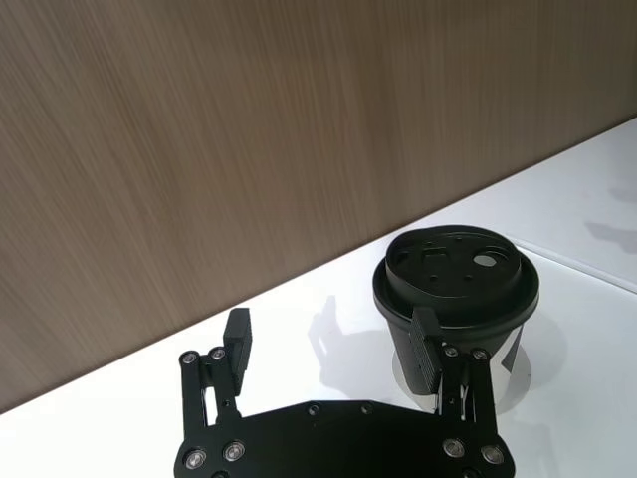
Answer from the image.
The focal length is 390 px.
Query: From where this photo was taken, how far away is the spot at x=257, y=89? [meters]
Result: About 0.334 meters from the camera.
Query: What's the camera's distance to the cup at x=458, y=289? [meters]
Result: Around 0.193 meters.
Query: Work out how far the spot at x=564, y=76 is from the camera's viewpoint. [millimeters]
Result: The depth is 495 millimeters.
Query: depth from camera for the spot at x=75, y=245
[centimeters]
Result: 31.8 centimeters, roughly.
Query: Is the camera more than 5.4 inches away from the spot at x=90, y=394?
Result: yes
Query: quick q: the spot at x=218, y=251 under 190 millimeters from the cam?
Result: no
